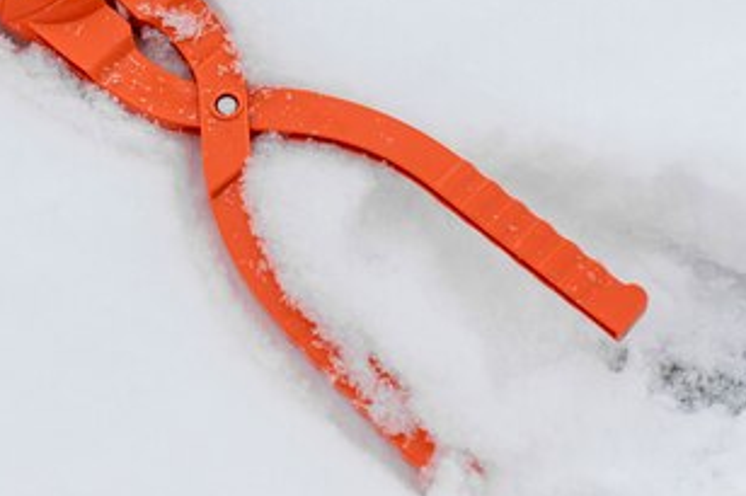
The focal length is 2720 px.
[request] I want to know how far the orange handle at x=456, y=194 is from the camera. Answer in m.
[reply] 1.273 m
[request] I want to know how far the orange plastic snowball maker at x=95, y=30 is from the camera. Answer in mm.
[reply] 1325 mm
